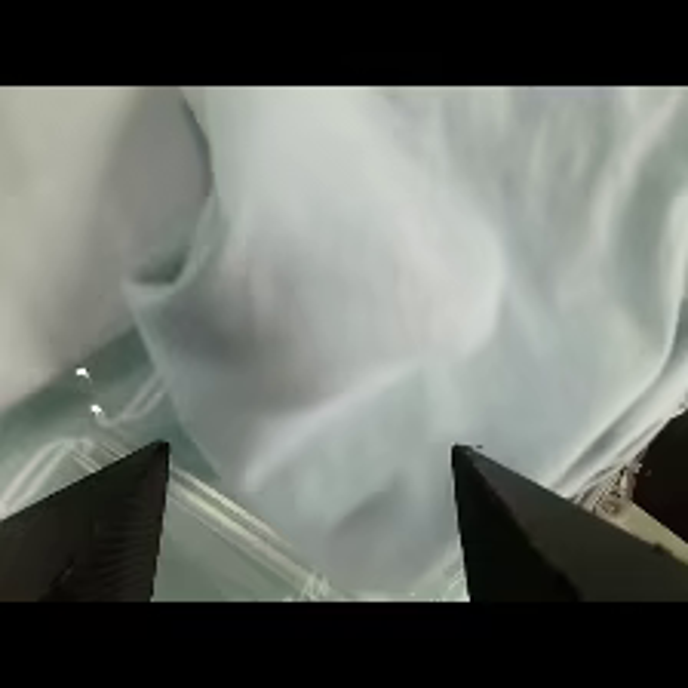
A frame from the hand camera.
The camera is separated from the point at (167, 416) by 19 centimeters.
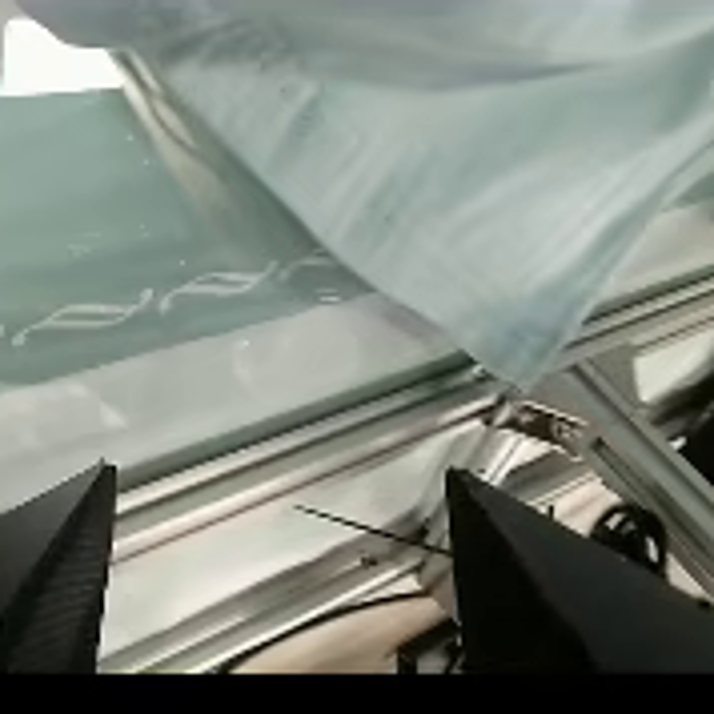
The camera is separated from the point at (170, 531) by 32 centimeters.
